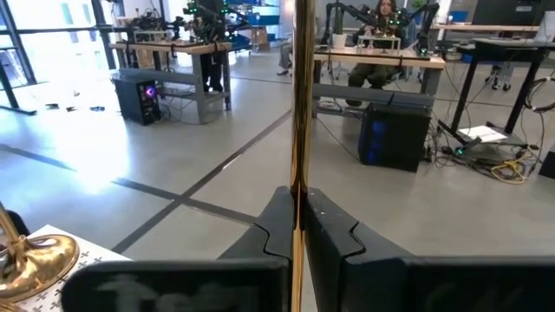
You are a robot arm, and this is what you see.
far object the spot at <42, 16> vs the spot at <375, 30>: spot at <42, 16>
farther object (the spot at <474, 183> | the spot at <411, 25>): spot at <411, 25>
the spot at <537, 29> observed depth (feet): 7
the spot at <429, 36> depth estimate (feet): 7
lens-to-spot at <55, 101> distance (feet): 13
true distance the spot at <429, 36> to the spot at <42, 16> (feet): 17
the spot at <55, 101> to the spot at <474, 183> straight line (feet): 17
